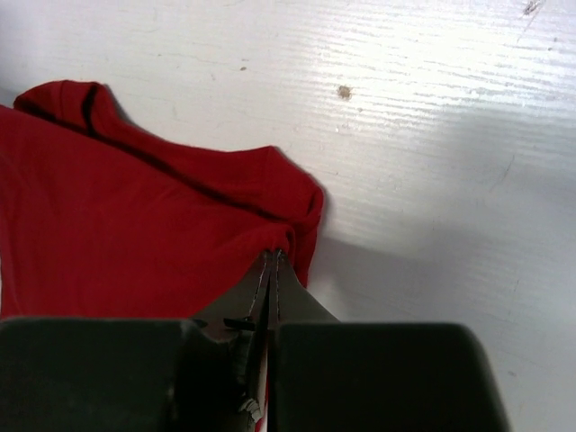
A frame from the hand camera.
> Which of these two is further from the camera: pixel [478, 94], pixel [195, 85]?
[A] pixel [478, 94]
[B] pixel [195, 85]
B
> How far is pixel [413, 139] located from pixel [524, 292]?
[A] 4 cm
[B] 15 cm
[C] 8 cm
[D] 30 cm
C
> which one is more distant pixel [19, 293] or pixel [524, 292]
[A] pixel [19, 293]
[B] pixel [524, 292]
A
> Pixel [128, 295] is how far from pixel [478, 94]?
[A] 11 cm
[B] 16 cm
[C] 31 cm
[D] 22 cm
D
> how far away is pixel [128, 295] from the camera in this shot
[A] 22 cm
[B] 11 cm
A
